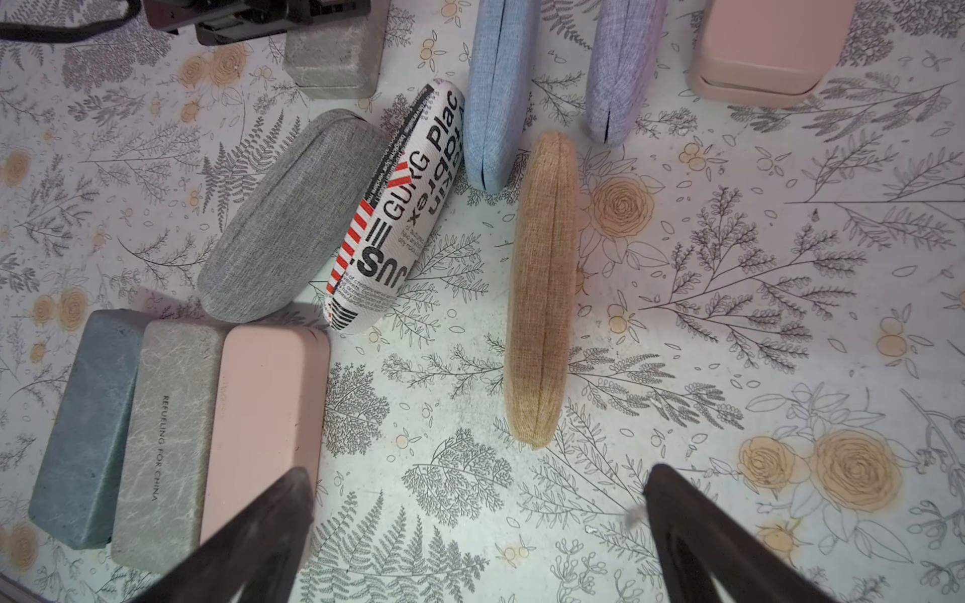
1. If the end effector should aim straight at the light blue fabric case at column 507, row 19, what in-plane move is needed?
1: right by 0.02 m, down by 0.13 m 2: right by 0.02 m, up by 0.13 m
2
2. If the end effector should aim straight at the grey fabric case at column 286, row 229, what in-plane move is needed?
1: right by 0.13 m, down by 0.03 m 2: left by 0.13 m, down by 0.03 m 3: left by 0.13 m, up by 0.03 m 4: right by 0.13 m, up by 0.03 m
3
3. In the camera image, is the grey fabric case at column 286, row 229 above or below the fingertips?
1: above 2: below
1
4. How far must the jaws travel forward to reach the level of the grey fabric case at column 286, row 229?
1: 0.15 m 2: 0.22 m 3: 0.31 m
1
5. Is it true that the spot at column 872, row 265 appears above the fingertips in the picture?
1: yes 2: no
1
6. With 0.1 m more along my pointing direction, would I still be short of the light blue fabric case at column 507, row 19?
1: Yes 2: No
1
